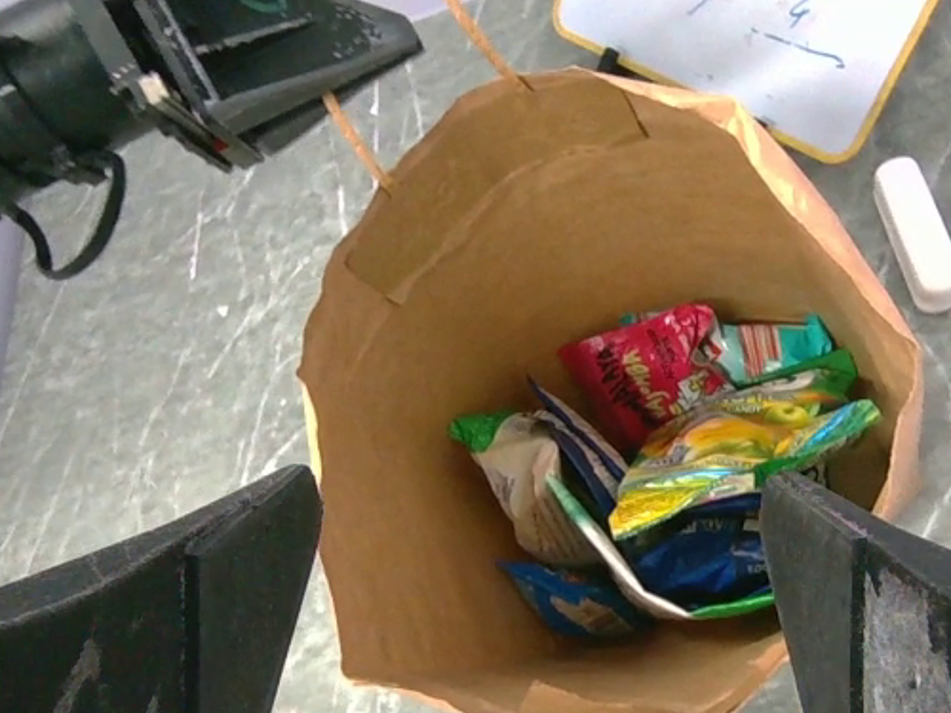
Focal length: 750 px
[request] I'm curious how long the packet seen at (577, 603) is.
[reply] Best guess, 7.6 cm.
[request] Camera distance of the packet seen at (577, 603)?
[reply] It's roughly 42.6 cm from the lens.
